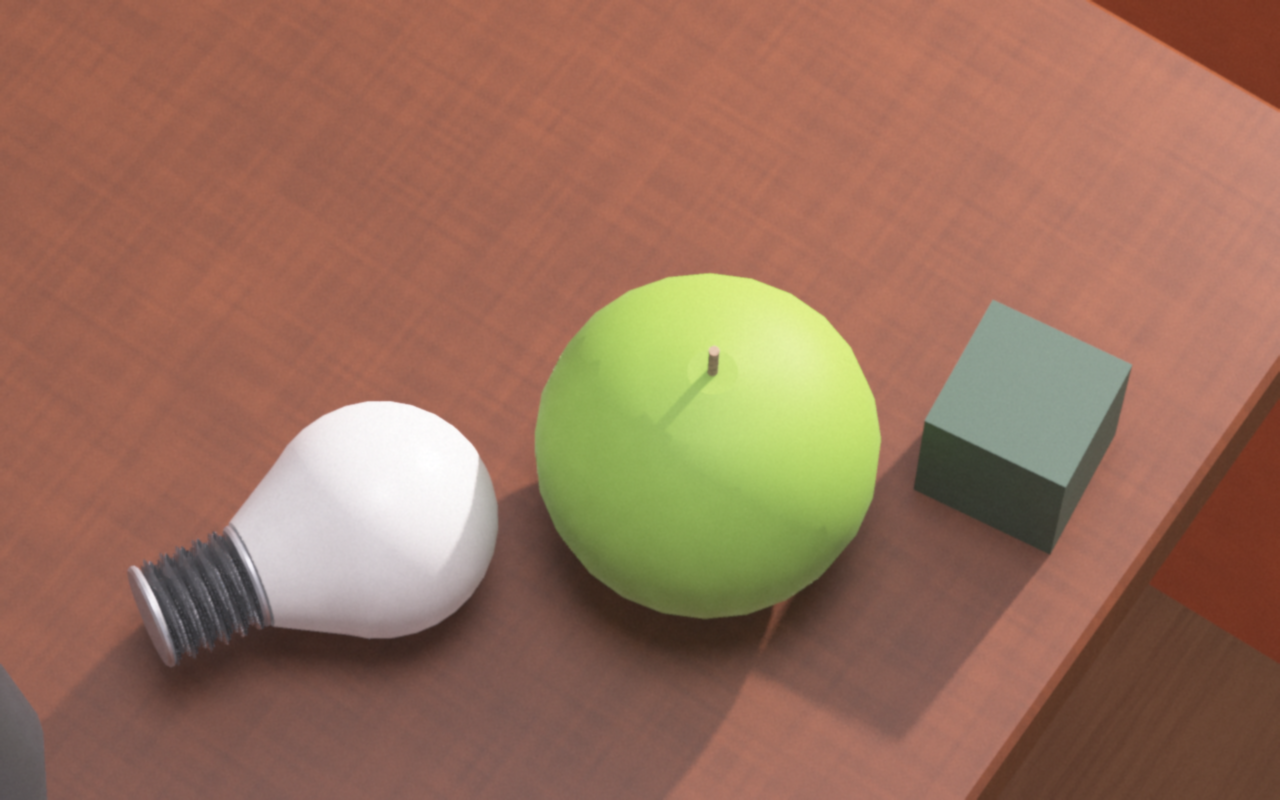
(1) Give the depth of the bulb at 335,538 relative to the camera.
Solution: It's roughly 42.1in from the lens.
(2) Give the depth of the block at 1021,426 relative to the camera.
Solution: It's roughly 43.3in from the lens.
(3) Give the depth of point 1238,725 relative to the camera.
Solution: It's roughly 78.0in from the lens.
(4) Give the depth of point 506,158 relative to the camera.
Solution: It's roughly 46.1in from the lens.
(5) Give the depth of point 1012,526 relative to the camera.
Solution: It's roughly 44.2in from the lens.
